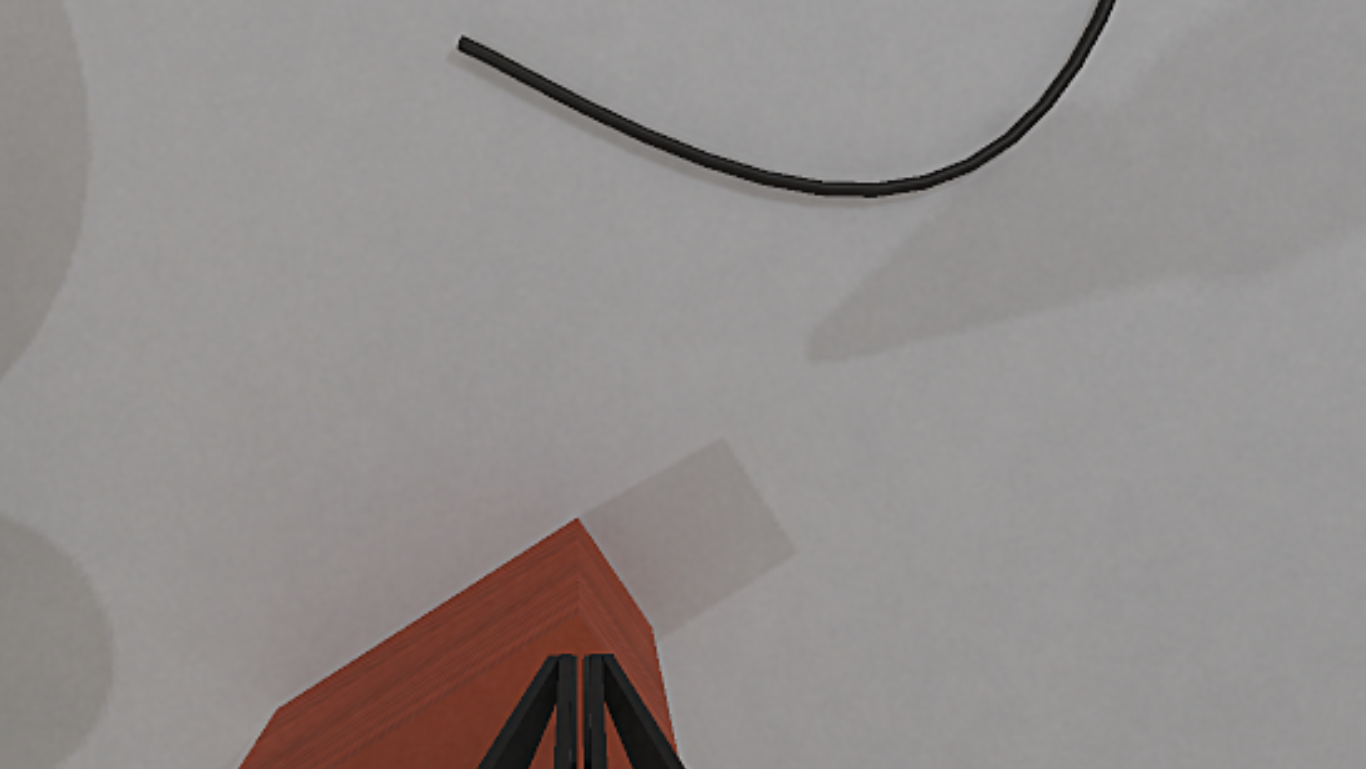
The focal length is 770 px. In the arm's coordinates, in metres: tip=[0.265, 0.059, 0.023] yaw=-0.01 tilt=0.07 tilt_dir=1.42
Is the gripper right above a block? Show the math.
Block: pixel (409, 745)
Where the gripper would land: (578, 487)
Gap right in the picture ≈ -0.034 m
Gap up in the picture ≈ -0.034 m
Picture right, in the arm's axes = (cos(yaw), sin(yaw)) = (cos(-0.01), sin(-0.01)) = (1.000, -0.010)
Picture up, in the arm's axes = (-sin(yaw), cos(yaw)) = (0.010, 1.000)
Move = gap right · picture right + gap up · picture up = -0.034 · (1.000, -0.010) + (-0.034) · (0.010, 1.000) = (-0.034, -0.034) m
Target = tip + move = (0.265, 0.059) + (-0.034, -0.034) = (0.231, 0.025) m
Distance to move = √((-0.034)² + (-0.034)²) = 0.048 m
Lined up (within 0.02 m)? 0.048 ≥ 0.02, so no
